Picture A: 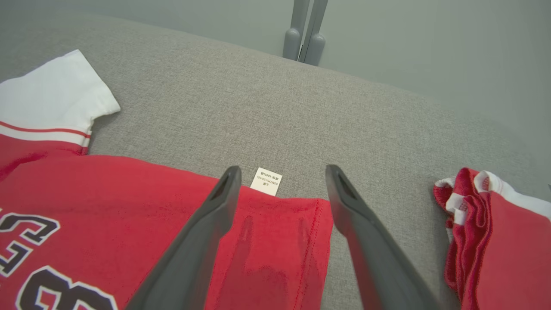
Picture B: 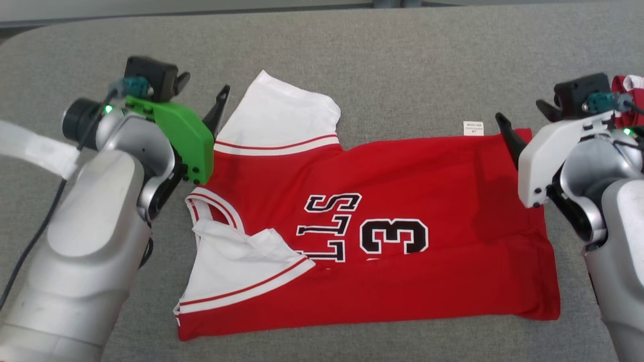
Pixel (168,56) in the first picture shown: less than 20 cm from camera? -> no
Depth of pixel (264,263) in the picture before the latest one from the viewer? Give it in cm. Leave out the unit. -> 17.6
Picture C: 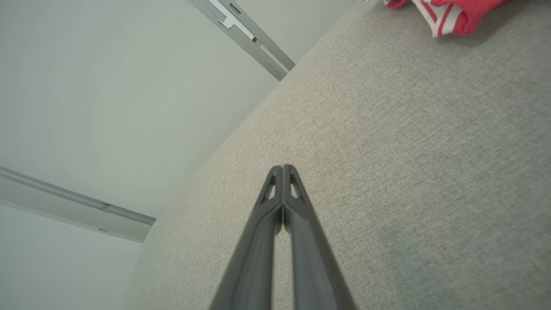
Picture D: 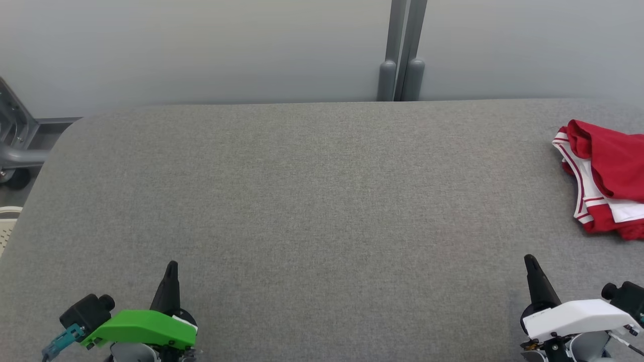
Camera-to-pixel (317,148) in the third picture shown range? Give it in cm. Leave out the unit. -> 22.1
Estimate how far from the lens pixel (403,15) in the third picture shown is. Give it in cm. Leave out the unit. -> 22.5
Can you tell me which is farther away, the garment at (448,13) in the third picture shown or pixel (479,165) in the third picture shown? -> garment at (448,13) in the third picture shown
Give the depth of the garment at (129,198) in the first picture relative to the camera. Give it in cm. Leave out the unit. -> 17.4
